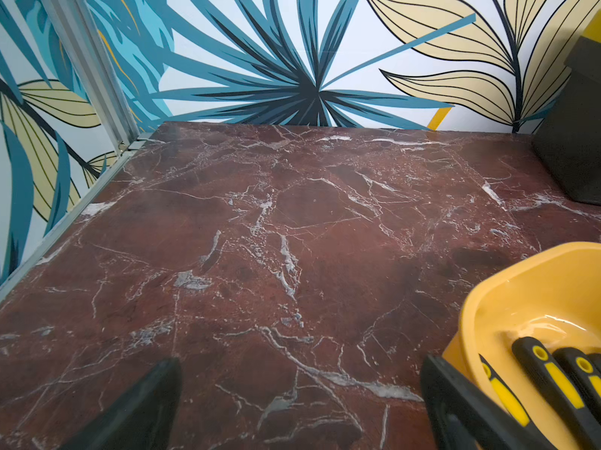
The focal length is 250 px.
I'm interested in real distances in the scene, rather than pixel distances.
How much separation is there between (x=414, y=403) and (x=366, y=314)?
0.059 meters

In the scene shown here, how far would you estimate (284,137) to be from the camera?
393 millimetres

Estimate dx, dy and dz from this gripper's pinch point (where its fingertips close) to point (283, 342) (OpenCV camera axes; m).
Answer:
(-0.012, 0.029, 0.086)

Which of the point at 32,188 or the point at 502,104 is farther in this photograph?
the point at 502,104

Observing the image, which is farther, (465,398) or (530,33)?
(530,33)

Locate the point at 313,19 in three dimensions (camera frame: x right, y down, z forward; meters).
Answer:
(0.017, -0.258, 0.337)

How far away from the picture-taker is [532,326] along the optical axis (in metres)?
0.189

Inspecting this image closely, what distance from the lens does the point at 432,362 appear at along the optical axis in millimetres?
89

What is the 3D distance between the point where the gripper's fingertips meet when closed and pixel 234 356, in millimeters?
98

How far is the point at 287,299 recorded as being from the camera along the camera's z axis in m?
0.204

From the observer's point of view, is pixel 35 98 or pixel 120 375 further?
pixel 35 98

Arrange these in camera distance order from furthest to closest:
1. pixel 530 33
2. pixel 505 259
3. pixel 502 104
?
pixel 502 104, pixel 530 33, pixel 505 259

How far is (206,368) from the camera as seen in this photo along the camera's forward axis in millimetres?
169

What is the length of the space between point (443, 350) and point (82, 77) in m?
0.521

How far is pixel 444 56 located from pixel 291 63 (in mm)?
222

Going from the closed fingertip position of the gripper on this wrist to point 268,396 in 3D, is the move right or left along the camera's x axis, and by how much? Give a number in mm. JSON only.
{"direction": "left", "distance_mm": 20}

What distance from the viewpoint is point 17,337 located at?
17.9 cm

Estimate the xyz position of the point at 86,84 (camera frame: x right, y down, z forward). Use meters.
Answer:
(-0.303, -0.187, 0.356)

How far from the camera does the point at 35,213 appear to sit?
29.6 centimetres

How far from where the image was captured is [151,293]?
0.675 ft

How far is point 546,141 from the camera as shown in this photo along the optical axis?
1.158ft

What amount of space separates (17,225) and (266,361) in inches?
12.48

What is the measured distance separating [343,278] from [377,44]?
321 mm

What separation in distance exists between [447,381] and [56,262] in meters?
0.301

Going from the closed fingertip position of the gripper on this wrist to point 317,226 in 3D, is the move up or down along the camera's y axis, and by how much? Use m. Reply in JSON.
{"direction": "up", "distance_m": 0.048}

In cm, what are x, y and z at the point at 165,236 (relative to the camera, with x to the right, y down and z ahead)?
(-13.2, 1.1, 24.7)

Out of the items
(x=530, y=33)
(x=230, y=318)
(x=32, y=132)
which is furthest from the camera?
(x=530, y=33)
